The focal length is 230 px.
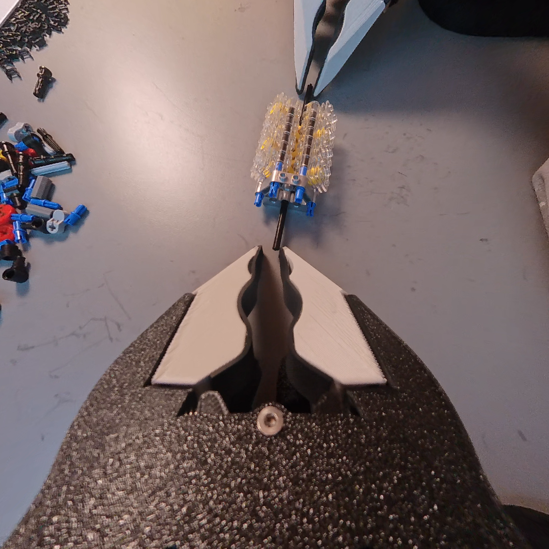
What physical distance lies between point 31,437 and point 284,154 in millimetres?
215

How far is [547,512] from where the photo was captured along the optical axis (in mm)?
123

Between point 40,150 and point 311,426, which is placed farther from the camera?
point 40,150

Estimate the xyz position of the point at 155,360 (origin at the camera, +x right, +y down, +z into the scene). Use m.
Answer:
(-0.036, 0.026, 0.069)

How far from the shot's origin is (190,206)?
0.16 meters

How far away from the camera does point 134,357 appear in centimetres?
7.0

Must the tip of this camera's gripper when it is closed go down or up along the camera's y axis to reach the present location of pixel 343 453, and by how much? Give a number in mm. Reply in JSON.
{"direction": "down", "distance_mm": 51}

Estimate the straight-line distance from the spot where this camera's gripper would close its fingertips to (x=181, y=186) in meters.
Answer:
0.08

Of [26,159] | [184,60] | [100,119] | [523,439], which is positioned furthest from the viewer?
[184,60]

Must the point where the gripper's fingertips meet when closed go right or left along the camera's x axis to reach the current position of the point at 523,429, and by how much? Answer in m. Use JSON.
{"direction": "right", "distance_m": 0.145}

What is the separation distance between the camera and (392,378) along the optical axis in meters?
0.07

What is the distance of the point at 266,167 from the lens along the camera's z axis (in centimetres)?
14.8

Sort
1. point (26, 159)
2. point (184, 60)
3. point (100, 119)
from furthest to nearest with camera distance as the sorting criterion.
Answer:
point (184, 60) > point (100, 119) > point (26, 159)

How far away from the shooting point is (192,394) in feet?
0.20

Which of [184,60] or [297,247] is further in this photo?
[184,60]

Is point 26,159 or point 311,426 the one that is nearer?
point 311,426

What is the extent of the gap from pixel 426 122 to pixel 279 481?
0.26 m

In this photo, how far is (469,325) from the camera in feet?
0.49

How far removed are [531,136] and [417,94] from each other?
0.327 ft

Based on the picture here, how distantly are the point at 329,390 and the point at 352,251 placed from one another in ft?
0.37

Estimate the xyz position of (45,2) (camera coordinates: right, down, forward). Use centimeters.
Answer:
(-20.2, -23.9, 20.3)

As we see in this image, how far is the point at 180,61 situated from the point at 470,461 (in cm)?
29.3

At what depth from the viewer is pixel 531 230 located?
16.9 cm

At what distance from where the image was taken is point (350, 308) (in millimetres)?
90

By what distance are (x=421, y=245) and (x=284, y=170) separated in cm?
10.9

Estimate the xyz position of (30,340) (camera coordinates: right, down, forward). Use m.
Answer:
(-0.142, 0.039, 0.134)

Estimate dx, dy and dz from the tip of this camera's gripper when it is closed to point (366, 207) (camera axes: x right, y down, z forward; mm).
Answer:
(67, -34, 16)
